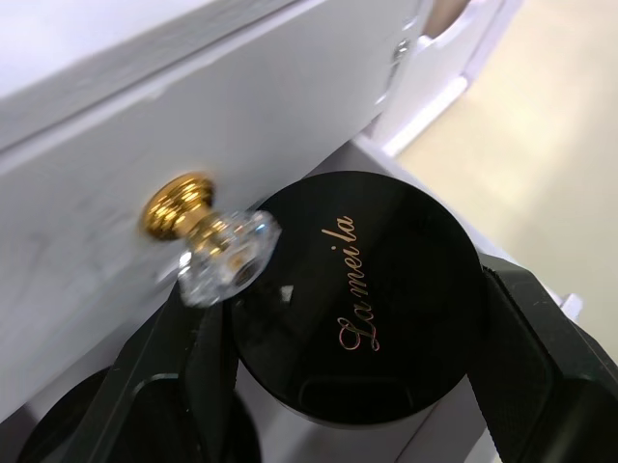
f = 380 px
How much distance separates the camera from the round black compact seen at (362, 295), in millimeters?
~75 mm.
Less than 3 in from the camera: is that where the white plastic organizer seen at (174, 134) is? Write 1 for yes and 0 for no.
1
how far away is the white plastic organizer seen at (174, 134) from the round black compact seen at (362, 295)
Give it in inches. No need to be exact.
~2 in.
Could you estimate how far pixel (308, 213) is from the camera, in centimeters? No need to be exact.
~8 cm.
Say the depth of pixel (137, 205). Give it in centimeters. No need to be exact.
~6 cm.
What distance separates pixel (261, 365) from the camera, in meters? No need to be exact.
~0.07 m.
